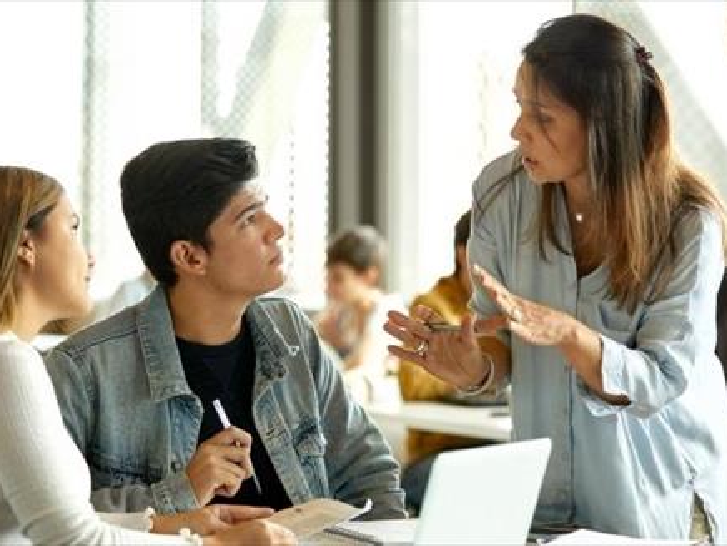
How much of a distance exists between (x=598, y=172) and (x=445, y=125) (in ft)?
16.0

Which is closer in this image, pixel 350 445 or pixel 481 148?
pixel 350 445

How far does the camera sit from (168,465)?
2.69m

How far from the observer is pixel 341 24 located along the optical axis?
25.1 ft

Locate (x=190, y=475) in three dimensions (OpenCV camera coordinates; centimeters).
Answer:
(-25, 29, 253)

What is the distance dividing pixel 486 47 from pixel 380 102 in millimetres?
628

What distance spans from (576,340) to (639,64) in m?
0.48

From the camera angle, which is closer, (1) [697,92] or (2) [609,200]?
(2) [609,200]

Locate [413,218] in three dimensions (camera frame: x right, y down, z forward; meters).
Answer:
(0.22, -0.24, 7.81)

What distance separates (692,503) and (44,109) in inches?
167

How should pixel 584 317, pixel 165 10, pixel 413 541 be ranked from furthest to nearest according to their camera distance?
pixel 165 10 > pixel 584 317 > pixel 413 541

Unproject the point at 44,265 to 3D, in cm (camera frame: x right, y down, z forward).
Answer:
(-42, -1, 230)

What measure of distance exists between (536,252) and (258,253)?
0.46 metres

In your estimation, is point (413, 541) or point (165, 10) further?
point (165, 10)

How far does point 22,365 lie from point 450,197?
558cm

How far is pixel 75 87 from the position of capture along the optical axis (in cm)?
668

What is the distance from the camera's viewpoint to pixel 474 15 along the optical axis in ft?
24.2

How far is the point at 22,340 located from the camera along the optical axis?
7.42 ft

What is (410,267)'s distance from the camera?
7858mm

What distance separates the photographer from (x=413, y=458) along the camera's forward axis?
19.0ft

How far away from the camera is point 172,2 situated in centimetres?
685

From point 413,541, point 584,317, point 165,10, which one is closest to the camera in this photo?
point 413,541

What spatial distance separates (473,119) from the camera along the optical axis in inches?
296
